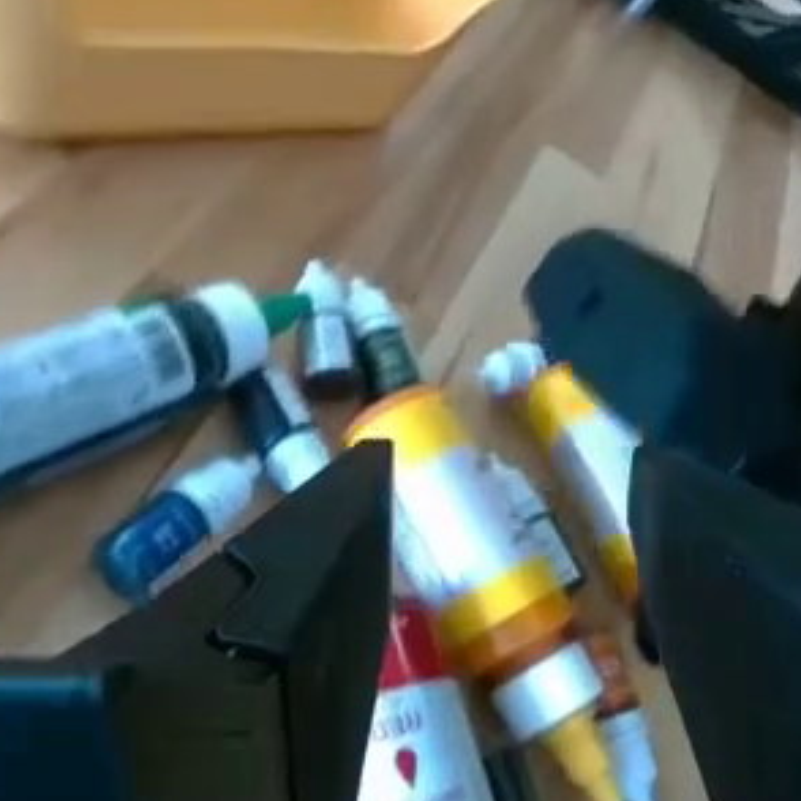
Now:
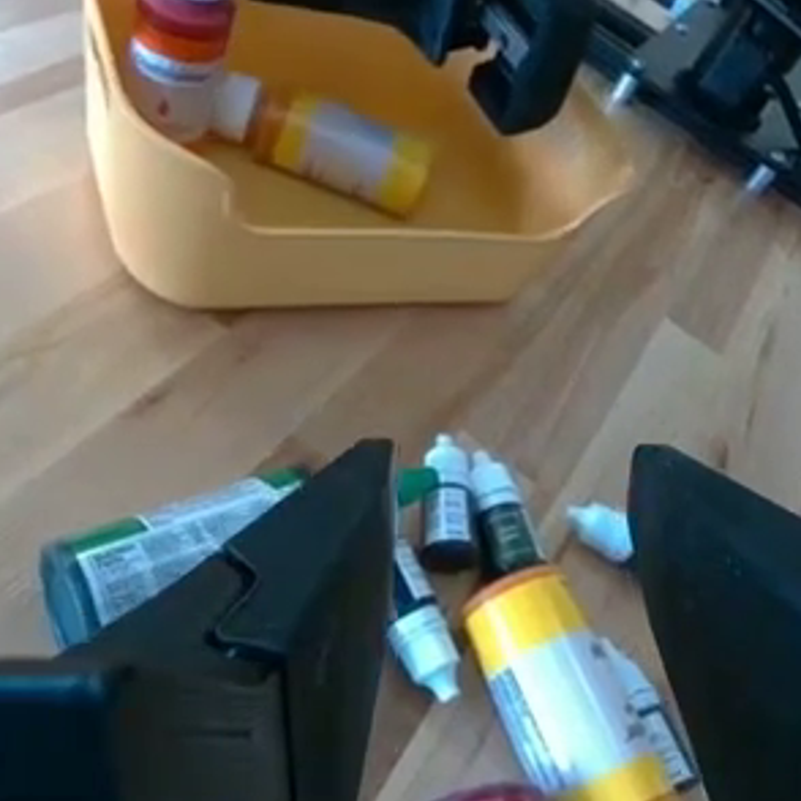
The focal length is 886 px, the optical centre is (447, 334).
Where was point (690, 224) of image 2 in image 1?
[571, 49]
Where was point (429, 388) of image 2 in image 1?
[298, 219]
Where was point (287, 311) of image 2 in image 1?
[138, 140]
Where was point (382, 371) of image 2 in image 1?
[248, 201]
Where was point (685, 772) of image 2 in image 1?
[570, 572]
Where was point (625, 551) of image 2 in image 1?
[508, 371]
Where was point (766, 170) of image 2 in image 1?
out of view
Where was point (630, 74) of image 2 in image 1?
out of view
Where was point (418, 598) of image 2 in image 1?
[296, 423]
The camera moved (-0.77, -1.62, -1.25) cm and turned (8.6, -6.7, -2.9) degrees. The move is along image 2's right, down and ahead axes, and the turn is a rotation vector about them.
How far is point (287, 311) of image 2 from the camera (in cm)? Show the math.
Same point in image 1: (138, 140)
Lens distortion: small
Without the rotation = (138, 140) rotated by (-8.6, 6.7, 2.9) degrees = (262, 268)
Disparity in y = 268 - 311 = -43 px
Pixels from centre = 268 - 334 = -66 px
Depth = (focal length * move down - pixels from centre * move ahead) / disparity = (886 * (-1.62) - (-66) * (-1.25)) / (-43) = (-1435.32 - 82.5) / (-43) = -1517.82 / (-43) = 35.3 cm
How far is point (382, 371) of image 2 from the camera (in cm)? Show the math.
Same point in image 1: (248, 201)
Lens distortion: small
Without the rotation = (248, 201) rotated by (-8.6, 6.7, 2.9) degrees = (360, 329)
Disparity in y = 329 - 371 = -42 px
Pixels from centre = 329 - 334 = -5 px
Depth = (focal length * move down - pixels from centre * move ahead) / disparity = (886 * (-1.62) - (-5) * (-1.25)) / (-42) = (-1435.32 - 6.25) / (-42) = -1441.57 / (-42) = 34.3 cm
